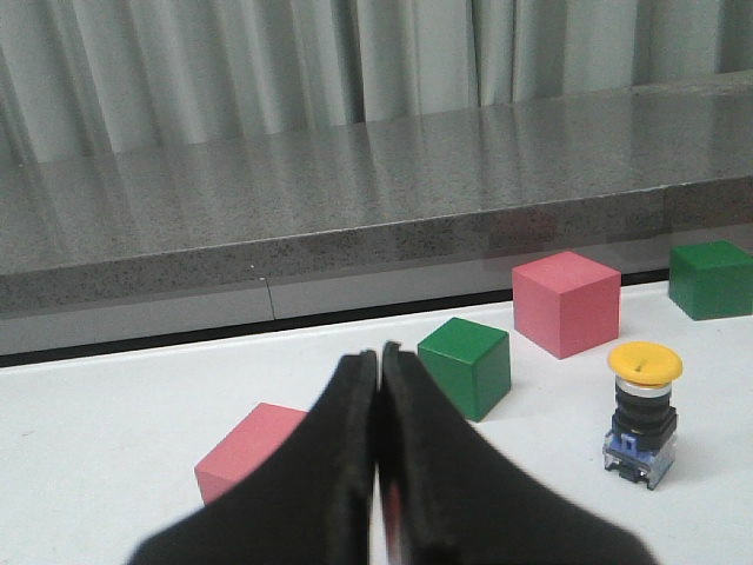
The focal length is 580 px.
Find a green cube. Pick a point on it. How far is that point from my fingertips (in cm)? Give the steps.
Where the fingertips would meet: at (375, 423), depth ≈ 11.6 cm
Green cube: at (464, 353), depth ≈ 39.5 cm
Ahead = object depth - fingertip depth = 39.5 - 11.6 = 27.9 cm
Right of the fingertips ≈ 6.0 cm
Down from the fingertips ≈ 3.2 cm
Straight-line distance = √(ahead² + right² + down²) = √(27.9² + 6.0² + 3.2²) = 28.7 cm
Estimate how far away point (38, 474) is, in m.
0.414
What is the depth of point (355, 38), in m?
1.139
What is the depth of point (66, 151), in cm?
117.9
